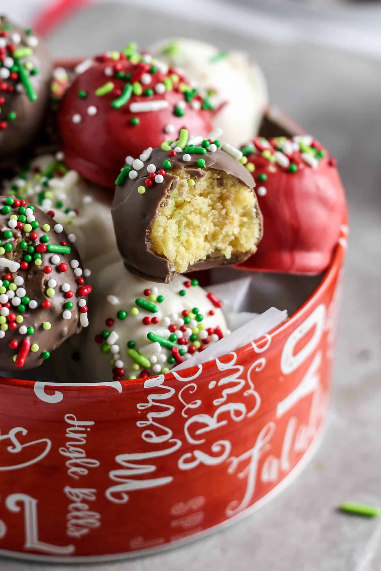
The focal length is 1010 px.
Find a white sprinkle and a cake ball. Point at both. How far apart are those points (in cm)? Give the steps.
White sprinkle: pixel (148, 106), depth: about 26.3 cm
Cake ball: pixel (125, 111), depth: about 26.4 cm
Gap across the image: about 0.6 cm
Depth gap = 26.4 - 26.3 = 0.1 cm
Straight-line distance = sqrt(gap across the image^2 + depth gap^2) = sqrt(0.6^2 + 0.1^2) = 0.6 cm
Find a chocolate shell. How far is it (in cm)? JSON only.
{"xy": [158, 195], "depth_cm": 23.0}
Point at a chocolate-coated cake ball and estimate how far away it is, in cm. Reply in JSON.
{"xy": [145, 326], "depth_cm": 24.5}
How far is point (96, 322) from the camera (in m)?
0.248
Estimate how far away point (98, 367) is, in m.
0.247
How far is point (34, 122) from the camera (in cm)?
27.5
